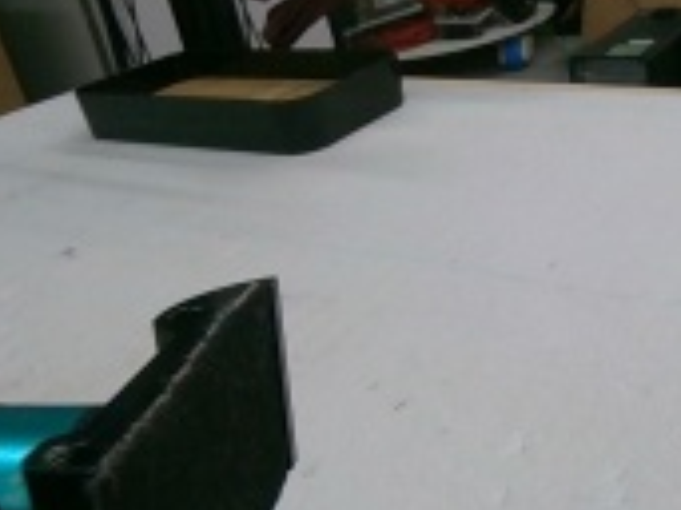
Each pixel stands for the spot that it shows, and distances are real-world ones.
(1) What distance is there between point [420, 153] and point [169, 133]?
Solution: 17.3 cm
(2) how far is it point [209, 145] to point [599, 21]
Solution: 243.7 cm
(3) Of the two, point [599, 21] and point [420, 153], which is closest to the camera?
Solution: point [420, 153]
